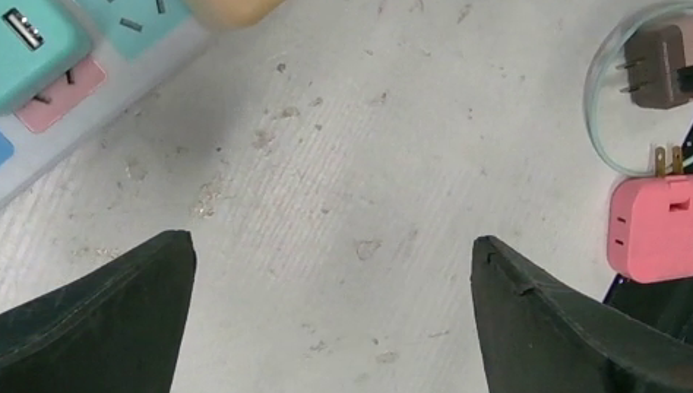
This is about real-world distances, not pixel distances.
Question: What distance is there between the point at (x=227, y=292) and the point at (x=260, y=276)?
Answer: 1.7 cm

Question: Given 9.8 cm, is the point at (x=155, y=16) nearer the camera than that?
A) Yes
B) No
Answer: B

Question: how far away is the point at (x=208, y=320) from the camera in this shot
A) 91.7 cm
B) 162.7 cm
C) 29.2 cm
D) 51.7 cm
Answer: C

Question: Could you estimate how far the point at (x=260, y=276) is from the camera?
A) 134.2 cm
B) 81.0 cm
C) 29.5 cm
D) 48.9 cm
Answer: C

